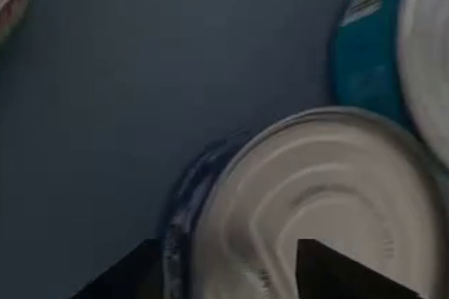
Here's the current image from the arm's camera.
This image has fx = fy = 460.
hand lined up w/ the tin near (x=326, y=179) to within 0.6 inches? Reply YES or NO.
NO.

